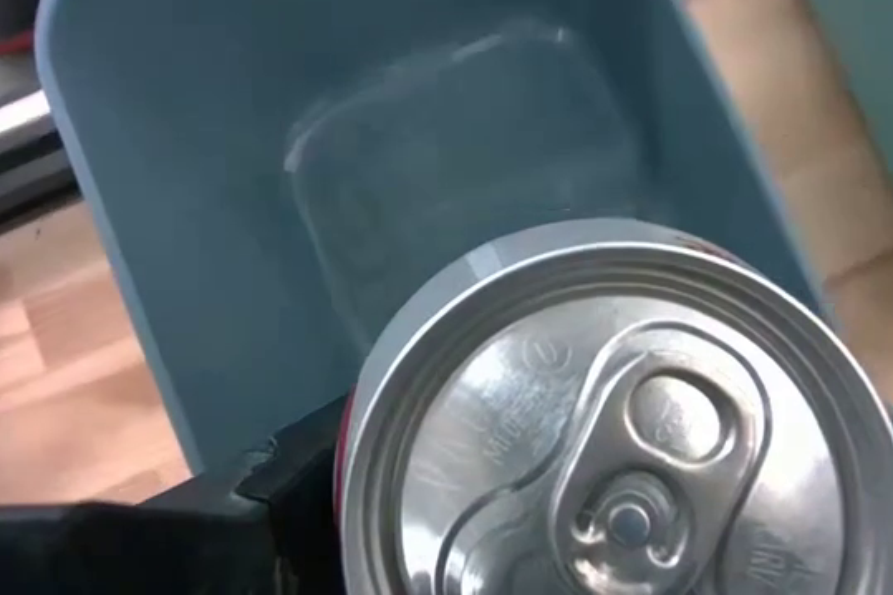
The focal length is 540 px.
(1) Does the direction the gripper faces take it within 4 cm of the blue-grey bin at (188, 247)?
Solution: no
(2) Would the gripper still be short of the blue-grey bin at (188, 247) after advancing 4 cm in the direction it points?
Solution: no
(3) Find the left/right offset of the soda can at (625, 431) relative to the tips of the gripper.
Solution: right: 0.2 cm
